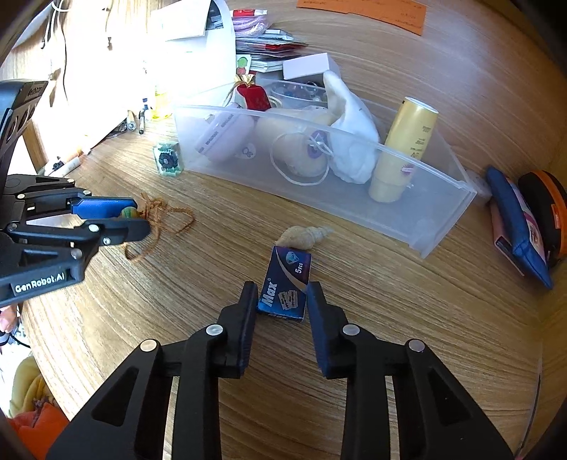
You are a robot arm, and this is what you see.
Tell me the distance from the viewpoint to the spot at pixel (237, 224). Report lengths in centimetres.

17 centimetres.

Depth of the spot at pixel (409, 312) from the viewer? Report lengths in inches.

5 inches.

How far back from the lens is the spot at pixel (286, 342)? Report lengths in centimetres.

11 centimetres.

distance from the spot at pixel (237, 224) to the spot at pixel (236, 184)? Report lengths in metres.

0.05 metres.

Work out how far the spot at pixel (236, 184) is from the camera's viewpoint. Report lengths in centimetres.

20 centimetres.

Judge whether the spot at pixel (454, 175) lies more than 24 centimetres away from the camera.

No.

